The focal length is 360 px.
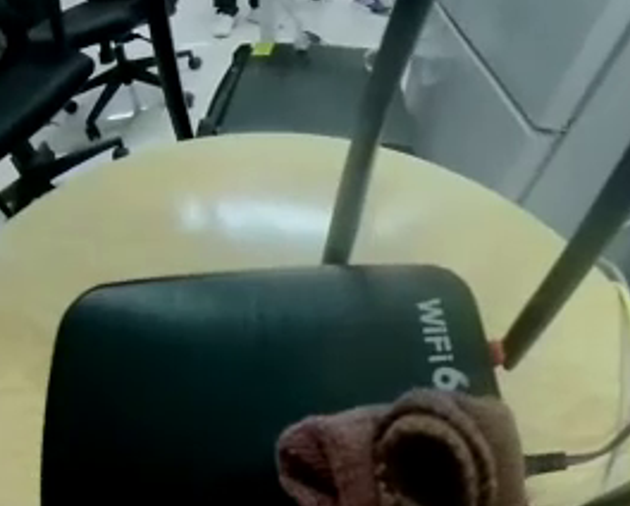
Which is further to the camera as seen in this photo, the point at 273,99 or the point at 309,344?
the point at 273,99

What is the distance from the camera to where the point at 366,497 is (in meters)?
0.075

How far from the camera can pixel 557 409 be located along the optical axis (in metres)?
0.156

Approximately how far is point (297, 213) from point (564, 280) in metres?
0.172

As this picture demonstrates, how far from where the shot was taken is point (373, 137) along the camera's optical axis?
12.6 centimetres

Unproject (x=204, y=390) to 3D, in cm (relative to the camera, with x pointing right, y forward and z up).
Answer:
(-4.5, 13.8, -5.0)

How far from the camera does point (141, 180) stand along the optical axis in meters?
0.276

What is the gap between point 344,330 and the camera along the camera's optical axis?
5.58 inches

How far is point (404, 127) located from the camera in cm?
71.9

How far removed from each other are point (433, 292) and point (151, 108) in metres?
1.839

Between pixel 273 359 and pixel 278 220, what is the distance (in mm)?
126

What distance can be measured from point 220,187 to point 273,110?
1.708ft

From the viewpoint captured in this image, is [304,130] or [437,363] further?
[304,130]

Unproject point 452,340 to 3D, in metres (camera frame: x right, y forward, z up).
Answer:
(0.055, 0.138, -0.034)

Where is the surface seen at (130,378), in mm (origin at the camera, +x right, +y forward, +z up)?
(-78, 145, -46)

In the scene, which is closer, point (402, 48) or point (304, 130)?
point (402, 48)

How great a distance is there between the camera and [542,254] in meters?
0.229

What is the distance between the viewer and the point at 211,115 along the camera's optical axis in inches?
28.83

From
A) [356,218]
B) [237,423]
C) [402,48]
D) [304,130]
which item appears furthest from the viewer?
[304,130]

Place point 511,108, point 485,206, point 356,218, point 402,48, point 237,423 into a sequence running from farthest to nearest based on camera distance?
point 511,108 → point 485,206 → point 356,218 → point 237,423 → point 402,48

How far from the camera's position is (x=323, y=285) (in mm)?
155

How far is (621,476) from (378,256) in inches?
7.87

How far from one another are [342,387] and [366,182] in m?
0.077
